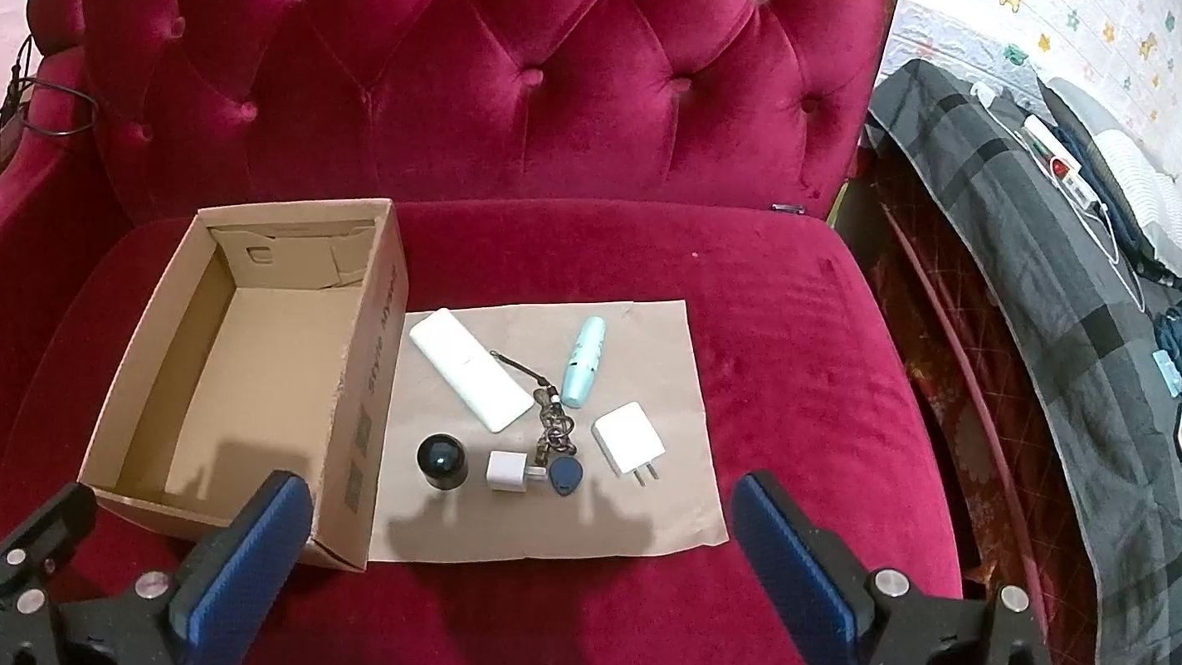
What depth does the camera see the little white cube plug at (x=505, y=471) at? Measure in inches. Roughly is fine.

15 in.

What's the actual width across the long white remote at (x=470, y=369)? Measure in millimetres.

Roughly 47 mm.

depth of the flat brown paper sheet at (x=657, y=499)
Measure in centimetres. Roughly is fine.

I'd estimate 39 cm.

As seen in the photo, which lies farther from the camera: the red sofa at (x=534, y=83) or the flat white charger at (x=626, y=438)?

the red sofa

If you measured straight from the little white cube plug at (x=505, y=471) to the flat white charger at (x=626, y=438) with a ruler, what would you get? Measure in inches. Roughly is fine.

About 4 in, straight-line.

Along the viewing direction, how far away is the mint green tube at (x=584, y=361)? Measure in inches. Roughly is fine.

Approximately 18 in.

